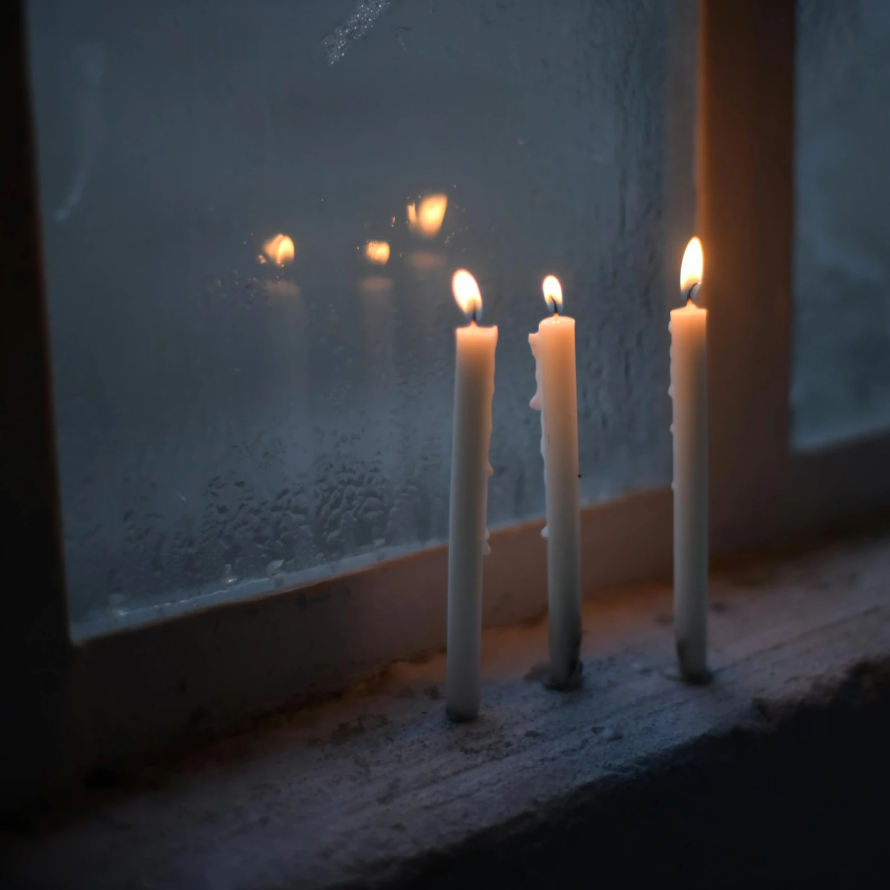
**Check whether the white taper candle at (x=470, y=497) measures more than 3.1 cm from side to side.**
no

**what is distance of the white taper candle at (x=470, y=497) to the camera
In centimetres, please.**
About 63.2 cm from the camera.

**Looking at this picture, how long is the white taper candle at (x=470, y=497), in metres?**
Best guess, 0.175 m.

